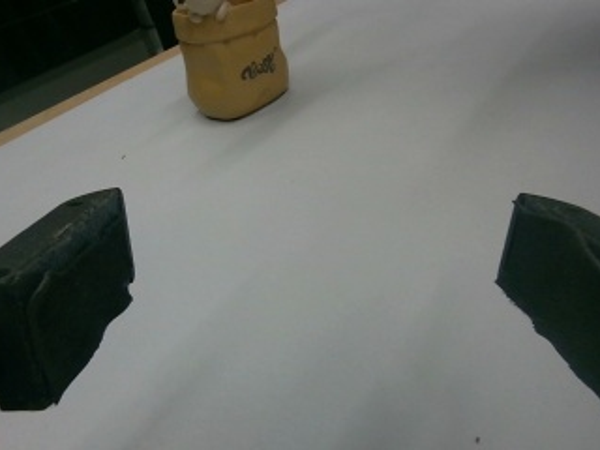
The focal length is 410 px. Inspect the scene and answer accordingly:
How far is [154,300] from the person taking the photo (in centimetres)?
19.3

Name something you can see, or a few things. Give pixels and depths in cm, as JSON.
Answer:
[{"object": "cup", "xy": [235, 60], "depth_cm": 29.3}]

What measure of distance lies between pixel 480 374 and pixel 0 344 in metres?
0.143

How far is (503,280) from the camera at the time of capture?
0.307ft

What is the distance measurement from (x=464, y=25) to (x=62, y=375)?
444 millimetres

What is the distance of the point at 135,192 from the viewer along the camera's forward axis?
268mm

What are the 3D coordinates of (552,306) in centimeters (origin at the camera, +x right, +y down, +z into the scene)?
(4.9, 1.6, 8.1)

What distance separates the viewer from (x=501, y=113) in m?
0.270

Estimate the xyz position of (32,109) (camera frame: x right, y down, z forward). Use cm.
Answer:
(-100.5, -43.4, 148.7)

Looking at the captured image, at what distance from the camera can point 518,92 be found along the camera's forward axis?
0.940ft

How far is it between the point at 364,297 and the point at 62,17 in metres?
1.799

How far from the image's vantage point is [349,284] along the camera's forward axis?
18.4 cm

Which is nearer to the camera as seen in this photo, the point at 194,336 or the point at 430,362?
the point at 430,362

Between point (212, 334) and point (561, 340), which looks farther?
point (212, 334)

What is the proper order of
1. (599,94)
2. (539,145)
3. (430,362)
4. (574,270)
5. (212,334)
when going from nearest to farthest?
(574,270)
(430,362)
(212,334)
(539,145)
(599,94)

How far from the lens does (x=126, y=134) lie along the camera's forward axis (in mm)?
338

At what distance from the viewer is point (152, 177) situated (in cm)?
27.8

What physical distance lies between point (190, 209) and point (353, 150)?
0.109 meters
